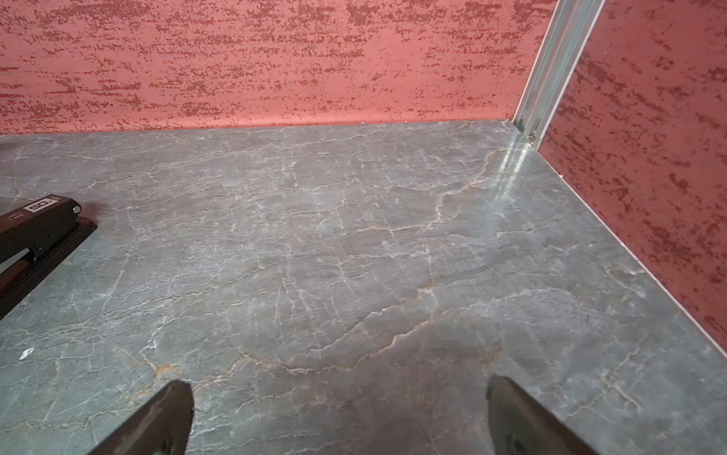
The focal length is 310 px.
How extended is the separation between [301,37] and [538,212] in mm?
319

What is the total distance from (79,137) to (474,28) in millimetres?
512

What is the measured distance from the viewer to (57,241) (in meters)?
0.231

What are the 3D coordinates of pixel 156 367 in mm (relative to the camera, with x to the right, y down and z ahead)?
(-131, 82, 185)

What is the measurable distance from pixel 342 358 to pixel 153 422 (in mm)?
137

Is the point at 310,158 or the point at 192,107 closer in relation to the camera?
the point at 310,158

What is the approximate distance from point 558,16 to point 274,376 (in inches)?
18.84

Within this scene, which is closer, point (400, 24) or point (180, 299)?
point (180, 299)

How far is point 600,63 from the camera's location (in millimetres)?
374

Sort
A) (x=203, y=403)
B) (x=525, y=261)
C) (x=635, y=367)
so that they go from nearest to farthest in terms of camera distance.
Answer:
1. (x=203, y=403)
2. (x=635, y=367)
3. (x=525, y=261)

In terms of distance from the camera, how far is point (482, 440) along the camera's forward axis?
0.178 meters

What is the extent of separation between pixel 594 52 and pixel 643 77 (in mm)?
72

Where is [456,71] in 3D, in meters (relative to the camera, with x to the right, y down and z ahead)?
(0.122, -0.196, 0.425)

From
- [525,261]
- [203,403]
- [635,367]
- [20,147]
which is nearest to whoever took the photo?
[203,403]

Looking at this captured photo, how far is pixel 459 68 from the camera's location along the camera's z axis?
1.385ft

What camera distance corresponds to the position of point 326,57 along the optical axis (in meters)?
0.387

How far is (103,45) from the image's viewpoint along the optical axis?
0.337m

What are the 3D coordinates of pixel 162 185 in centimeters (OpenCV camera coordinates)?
(-21.1, -4.1, 30.4)

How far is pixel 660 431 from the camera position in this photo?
19.0 centimetres

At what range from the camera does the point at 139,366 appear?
0.185 metres

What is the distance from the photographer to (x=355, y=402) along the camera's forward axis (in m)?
0.183

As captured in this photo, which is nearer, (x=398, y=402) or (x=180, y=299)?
(x=398, y=402)

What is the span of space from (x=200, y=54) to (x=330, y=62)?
0.161 m
